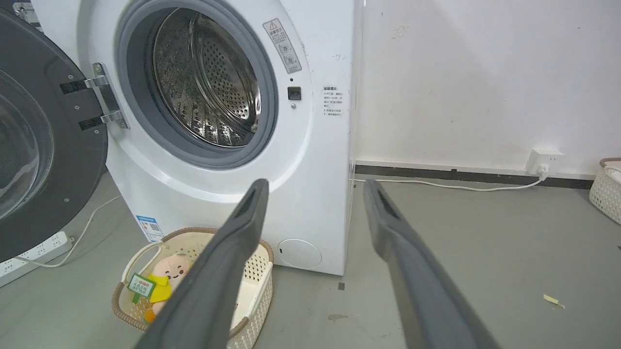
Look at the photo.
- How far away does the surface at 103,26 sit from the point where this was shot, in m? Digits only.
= 0.416
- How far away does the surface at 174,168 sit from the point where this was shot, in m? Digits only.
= 0.555
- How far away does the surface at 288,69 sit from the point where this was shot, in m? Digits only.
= 0.379
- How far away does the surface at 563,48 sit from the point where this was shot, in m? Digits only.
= 0.655
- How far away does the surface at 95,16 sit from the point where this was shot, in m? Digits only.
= 0.409
